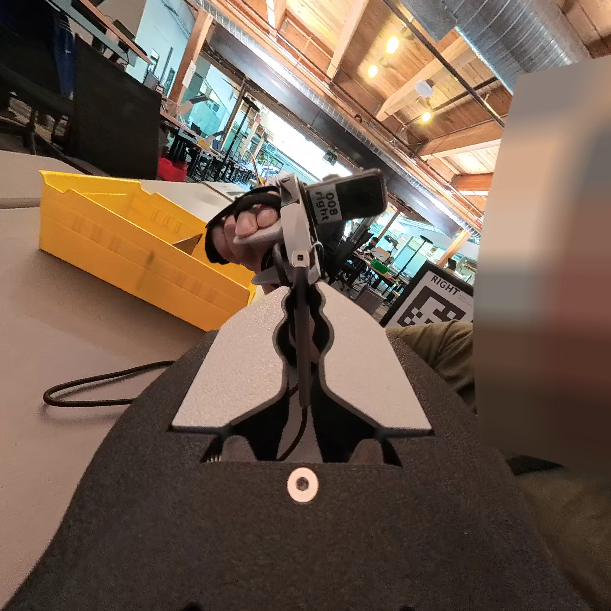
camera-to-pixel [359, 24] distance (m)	3.737
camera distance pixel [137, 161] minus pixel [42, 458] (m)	1.124
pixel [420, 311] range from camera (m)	0.818
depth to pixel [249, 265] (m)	0.260
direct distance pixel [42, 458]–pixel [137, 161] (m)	1.555
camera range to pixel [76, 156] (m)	1.039
